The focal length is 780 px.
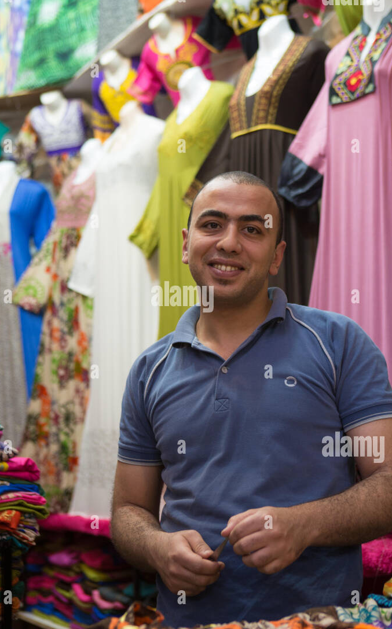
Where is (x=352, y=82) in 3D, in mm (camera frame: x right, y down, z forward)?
(418, -619, 2086)

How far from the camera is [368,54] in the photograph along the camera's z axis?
2.06 m

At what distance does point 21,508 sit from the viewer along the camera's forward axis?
204 centimetres

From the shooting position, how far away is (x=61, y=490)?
3154mm

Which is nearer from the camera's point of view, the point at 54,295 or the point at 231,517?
the point at 231,517

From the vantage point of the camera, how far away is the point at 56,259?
11.1ft

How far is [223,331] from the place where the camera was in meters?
1.49

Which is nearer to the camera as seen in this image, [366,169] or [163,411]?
[163,411]

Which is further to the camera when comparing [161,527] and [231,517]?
[161,527]

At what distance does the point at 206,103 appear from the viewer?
2.69 meters

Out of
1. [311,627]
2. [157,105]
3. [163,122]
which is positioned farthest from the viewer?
[157,105]

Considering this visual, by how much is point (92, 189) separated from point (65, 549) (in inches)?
58.2

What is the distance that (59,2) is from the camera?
3838 mm

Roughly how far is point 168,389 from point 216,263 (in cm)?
26

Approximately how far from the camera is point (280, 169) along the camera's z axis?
7.63 feet

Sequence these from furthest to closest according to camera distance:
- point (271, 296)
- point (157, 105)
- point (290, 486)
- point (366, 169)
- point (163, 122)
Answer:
point (157, 105), point (163, 122), point (366, 169), point (271, 296), point (290, 486)

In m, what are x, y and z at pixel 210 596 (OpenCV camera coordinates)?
(0.02, 0.48, 1.31)

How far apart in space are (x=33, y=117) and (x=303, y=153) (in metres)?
1.90

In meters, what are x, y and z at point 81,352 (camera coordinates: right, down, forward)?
(-0.47, 0.16, 3.21)

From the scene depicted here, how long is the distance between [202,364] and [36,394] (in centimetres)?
203

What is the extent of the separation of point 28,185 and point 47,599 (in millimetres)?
1841

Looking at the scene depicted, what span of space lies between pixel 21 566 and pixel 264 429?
44.1 inches

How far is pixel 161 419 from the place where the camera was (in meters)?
1.44
